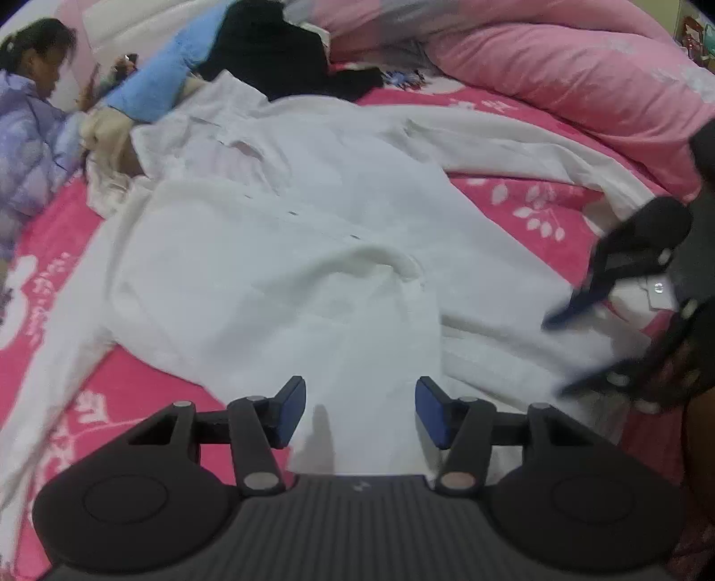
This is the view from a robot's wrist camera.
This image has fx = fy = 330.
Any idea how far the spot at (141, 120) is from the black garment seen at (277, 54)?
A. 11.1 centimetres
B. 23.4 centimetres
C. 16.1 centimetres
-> B
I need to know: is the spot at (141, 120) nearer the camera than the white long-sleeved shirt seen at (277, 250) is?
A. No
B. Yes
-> A
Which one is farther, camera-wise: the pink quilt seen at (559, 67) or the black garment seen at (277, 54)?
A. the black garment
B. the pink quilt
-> A
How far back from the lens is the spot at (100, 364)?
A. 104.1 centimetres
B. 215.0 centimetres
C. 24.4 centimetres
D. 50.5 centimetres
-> C
